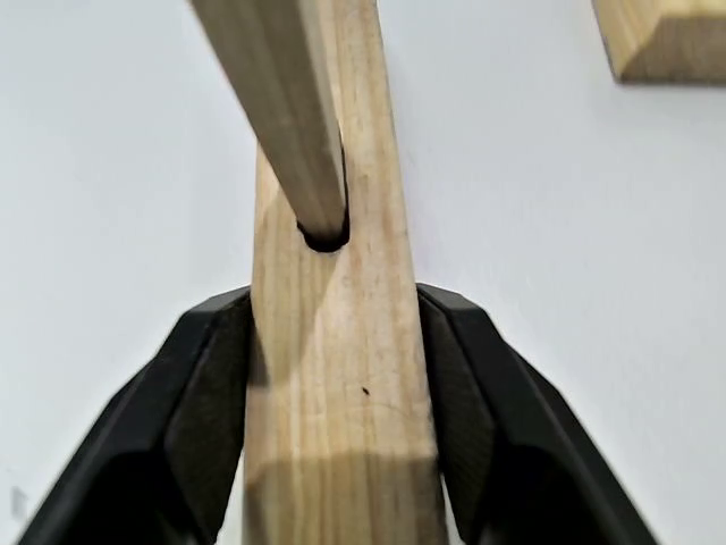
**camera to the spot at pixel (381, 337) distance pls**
7.6 cm

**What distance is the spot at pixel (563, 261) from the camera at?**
12.0 cm

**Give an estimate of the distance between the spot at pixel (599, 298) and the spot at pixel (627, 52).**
12.0 cm

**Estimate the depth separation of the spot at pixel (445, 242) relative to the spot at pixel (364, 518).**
6.3 cm

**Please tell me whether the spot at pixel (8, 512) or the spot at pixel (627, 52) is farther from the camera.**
the spot at pixel (627, 52)

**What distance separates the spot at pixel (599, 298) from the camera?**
11.3 cm

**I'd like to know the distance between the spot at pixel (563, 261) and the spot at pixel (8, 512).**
20.9 cm

